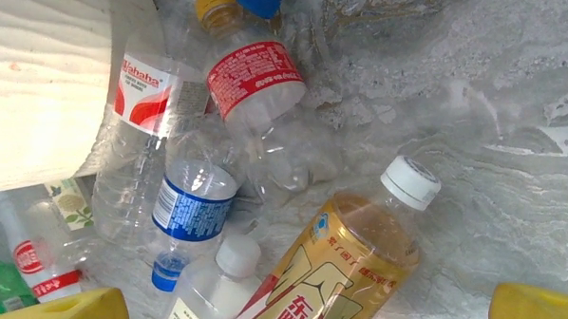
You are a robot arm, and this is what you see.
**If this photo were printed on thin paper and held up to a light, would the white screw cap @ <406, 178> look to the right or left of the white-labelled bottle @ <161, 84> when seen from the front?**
right

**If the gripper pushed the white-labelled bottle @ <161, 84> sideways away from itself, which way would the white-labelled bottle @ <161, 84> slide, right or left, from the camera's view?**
left

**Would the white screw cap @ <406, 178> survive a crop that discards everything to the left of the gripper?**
yes

